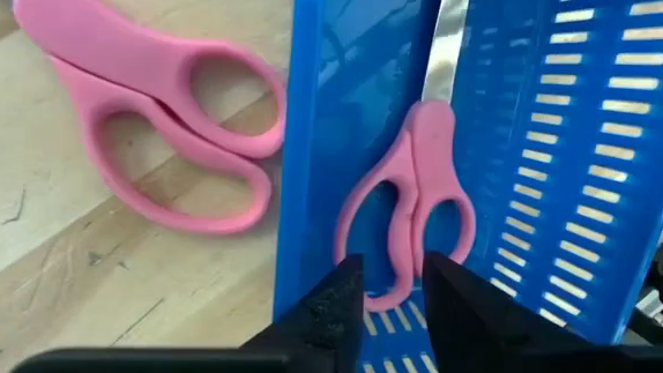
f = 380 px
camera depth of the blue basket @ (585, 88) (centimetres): 13
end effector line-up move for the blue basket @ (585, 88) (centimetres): right 7, then up 5
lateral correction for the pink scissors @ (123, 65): left
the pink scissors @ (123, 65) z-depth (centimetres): 10
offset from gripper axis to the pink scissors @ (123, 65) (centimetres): left 7, then up 6
